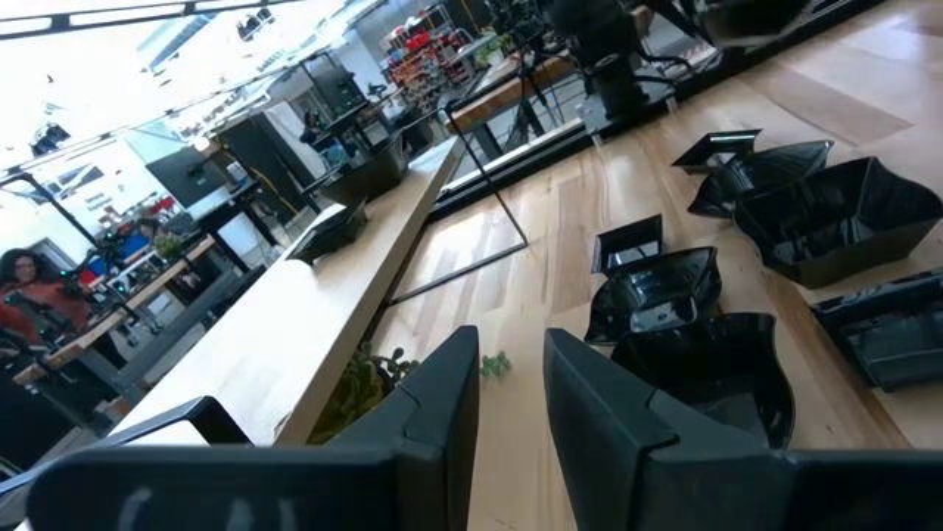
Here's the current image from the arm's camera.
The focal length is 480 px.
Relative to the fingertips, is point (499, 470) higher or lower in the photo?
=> lower
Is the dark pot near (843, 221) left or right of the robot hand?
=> right
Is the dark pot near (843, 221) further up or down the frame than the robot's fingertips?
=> up
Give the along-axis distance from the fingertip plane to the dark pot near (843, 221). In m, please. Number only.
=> 0.22
